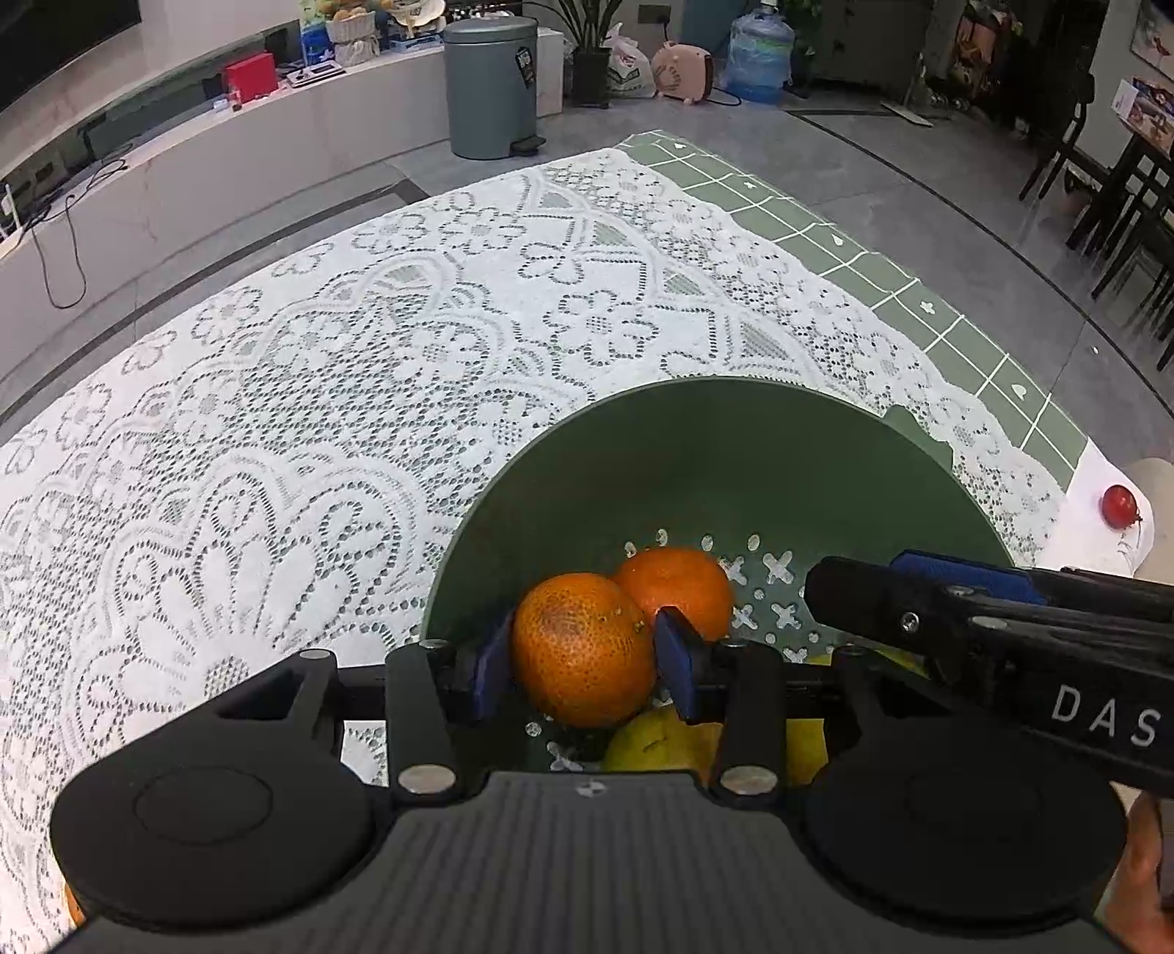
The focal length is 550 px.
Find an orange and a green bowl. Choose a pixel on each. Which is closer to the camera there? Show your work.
Orange: pixel (585, 664), depth ≈ 13.3 cm
Green bowl: pixel (764, 475), depth ≈ 21.0 cm
Depths: 13.3 < 21.0
Closer to the camera: orange
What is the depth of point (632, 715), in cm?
14.3
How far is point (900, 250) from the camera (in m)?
1.212
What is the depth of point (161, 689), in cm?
18.3
